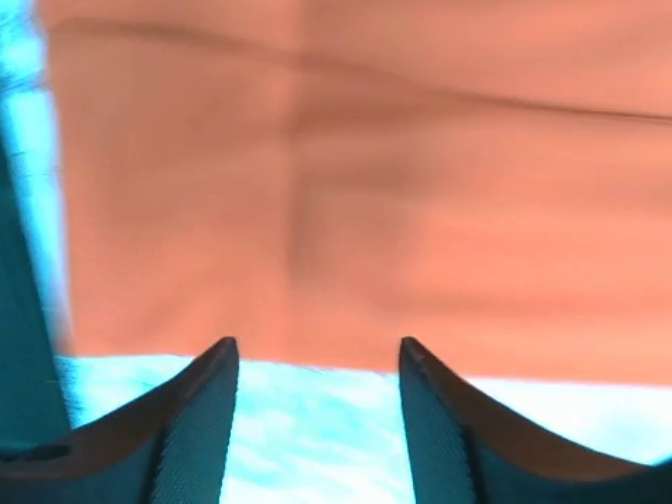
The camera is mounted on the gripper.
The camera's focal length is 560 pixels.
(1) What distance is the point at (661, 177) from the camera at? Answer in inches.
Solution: 8.1 inches.
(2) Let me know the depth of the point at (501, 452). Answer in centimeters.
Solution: 7.5 centimeters.
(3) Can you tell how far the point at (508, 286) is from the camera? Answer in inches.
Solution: 8.9 inches.
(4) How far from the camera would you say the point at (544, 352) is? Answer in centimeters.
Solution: 24.0 centimeters.
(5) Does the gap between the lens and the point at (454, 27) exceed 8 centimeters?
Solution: Yep.
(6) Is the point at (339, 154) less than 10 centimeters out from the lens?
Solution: Nope.
